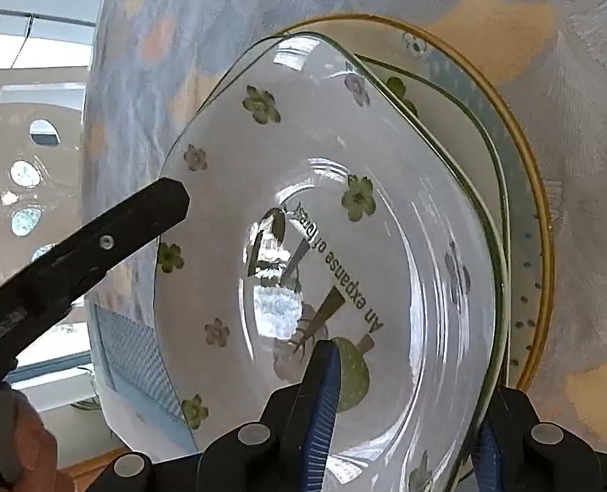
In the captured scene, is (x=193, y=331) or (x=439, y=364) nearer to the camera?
(x=439, y=364)

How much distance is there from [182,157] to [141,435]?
0.332 metres

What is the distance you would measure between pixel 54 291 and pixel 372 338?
9.7cm

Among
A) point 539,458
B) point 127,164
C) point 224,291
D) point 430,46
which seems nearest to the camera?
point 539,458

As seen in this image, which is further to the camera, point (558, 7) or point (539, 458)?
point (558, 7)

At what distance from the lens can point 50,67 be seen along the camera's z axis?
0.494 metres

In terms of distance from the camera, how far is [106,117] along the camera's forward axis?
0.371 m

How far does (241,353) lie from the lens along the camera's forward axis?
0.187 metres

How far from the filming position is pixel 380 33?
0.132 metres

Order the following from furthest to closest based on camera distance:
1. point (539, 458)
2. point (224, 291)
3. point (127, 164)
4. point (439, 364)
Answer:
1. point (127, 164)
2. point (224, 291)
3. point (439, 364)
4. point (539, 458)

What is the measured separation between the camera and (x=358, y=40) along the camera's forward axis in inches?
5.42

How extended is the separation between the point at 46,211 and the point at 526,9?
599 millimetres

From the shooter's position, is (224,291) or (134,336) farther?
(134,336)

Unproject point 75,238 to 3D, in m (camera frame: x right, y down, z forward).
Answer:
(-0.076, -0.002, 0.125)

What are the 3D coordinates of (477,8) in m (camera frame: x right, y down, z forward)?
(0.063, -0.093, 0.135)

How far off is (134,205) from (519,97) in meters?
0.144

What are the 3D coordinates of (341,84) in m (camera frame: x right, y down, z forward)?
(0.010, -0.048, 0.118)

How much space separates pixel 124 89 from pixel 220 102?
0.788 ft

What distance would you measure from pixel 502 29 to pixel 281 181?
0.101 m

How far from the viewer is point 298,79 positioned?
0.130 meters

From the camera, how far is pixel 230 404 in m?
0.192

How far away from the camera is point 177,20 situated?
0.279 meters

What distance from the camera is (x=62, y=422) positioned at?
152.3 centimetres
